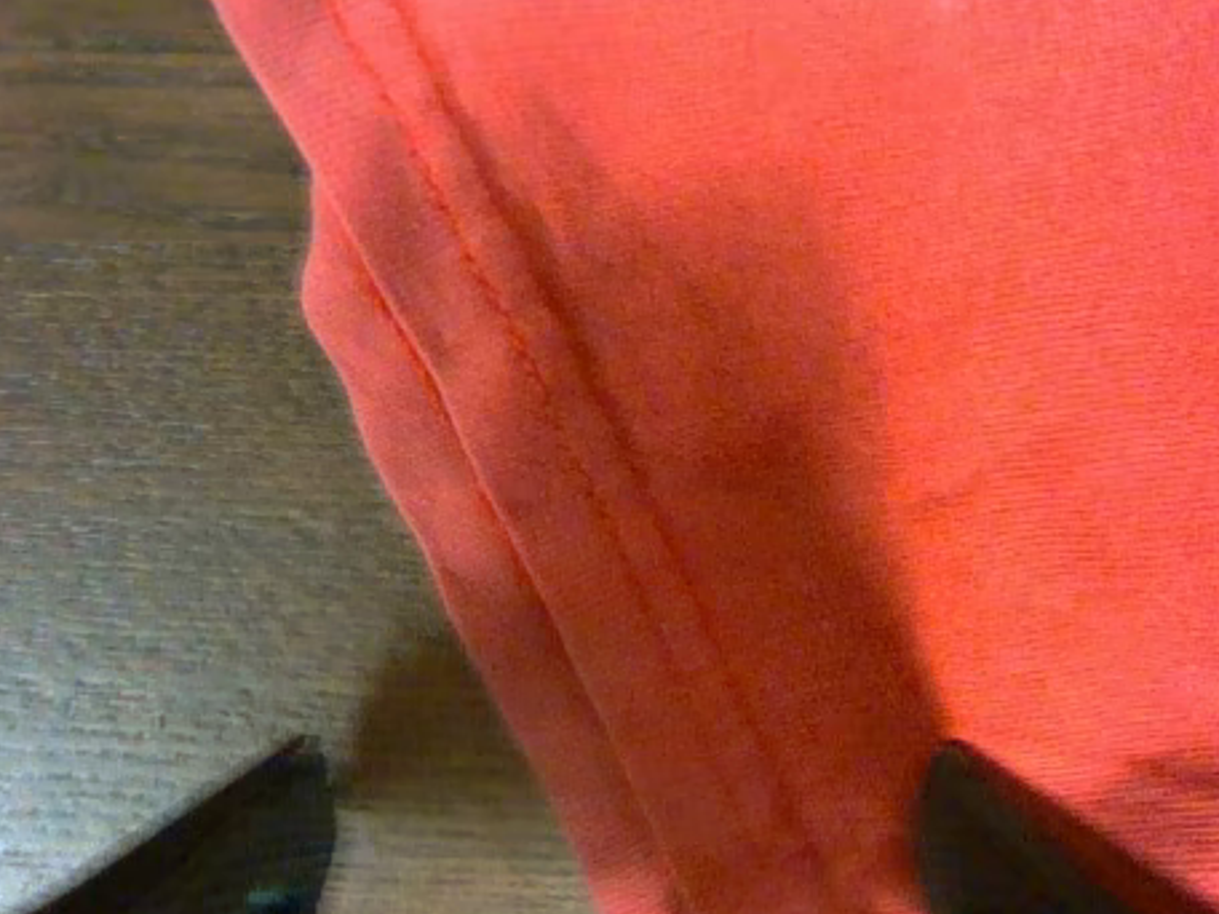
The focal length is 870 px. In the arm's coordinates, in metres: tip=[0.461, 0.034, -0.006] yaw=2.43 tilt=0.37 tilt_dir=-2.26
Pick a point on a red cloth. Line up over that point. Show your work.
Red cloth: pixel (902, 319)
Spot straight below the gripper: (621, 768)
Error right in the image: about 0.031 m
Error up in the image: about 0.050 m
Image right, in the arm's axes = (cos(yaw), sin(yaw)) = (cos(2.43), sin(2.43)) = (-0.757, 0.653)
Image up, in the arm's axes = (-sin(yaw), cos(yaw)) = (-0.653, -0.757)
Move = error right * image right + error up * image up = 0.031 * (-0.757, 0.653) + 0.050 * (-0.653, -0.757) = (-0.056, -0.018) m
Goal = tip + move = (0.461, 0.034) + (-0.056, -0.018) = (0.405, 0.016) m
Length of the move = sqrt((-0.056)^2 + (-0.018)^2) = 0.059 m
Lined up already (within 0.02 m)? 0.059 >= 0.02, so no
